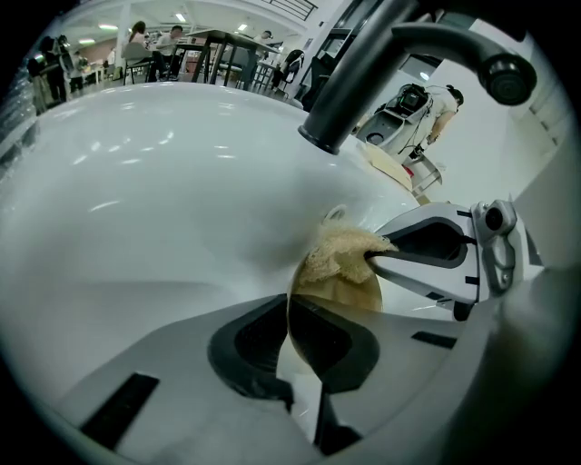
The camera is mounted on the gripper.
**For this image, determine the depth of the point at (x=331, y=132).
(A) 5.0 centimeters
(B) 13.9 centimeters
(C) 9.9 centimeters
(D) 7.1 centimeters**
(C)

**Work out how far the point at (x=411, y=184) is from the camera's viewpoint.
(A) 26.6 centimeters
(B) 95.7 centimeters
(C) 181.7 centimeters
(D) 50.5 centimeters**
(A)

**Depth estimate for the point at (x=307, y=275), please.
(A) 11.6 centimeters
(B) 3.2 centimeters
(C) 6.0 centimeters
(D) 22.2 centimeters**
(A)

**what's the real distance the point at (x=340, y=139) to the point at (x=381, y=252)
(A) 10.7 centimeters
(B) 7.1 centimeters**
(A)

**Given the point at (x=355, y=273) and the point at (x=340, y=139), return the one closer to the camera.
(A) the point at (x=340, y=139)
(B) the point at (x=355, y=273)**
(A)

